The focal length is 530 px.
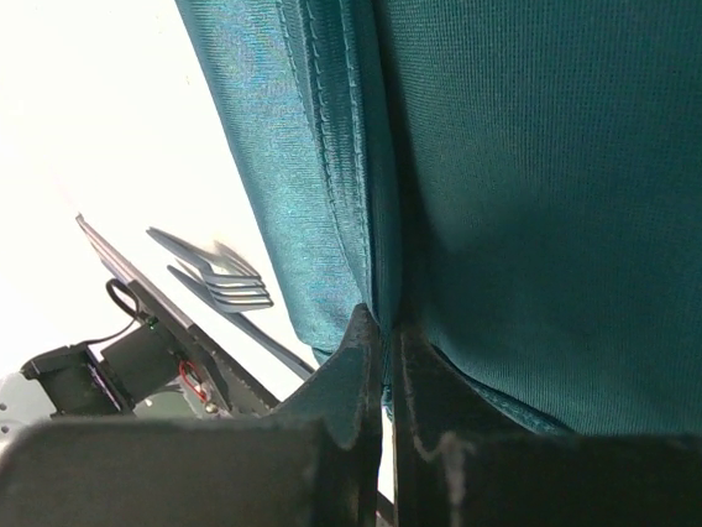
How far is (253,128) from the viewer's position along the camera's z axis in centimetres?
14.7

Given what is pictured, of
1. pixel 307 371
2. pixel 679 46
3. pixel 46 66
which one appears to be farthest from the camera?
pixel 46 66

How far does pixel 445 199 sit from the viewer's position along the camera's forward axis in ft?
0.363

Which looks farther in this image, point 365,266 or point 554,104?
point 365,266

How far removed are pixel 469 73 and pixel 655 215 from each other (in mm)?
38

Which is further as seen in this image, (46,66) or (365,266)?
(46,66)

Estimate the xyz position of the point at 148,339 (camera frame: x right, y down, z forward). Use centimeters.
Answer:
(-19.2, 7.3, 52.8)

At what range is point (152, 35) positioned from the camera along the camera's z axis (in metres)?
0.194

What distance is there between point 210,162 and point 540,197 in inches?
6.22

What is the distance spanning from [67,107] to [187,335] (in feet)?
0.689

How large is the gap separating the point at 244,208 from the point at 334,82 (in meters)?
0.118

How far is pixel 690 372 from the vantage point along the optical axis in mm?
85

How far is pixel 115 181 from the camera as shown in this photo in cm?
39.3

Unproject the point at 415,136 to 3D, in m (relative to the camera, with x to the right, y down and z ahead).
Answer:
(0.013, -0.026, 0.108)

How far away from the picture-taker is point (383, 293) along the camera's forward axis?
0.130 meters

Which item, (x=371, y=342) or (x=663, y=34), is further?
(x=371, y=342)

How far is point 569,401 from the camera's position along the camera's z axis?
0.115 metres

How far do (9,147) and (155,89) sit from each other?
1.895 ft

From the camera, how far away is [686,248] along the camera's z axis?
0.074m

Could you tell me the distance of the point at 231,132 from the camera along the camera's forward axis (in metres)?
0.159

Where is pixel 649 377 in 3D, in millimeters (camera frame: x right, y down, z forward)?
(55, 21, 93)

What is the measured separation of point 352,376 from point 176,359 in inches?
18.69

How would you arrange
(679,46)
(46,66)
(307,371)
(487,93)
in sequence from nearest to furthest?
(679,46)
(487,93)
(307,371)
(46,66)
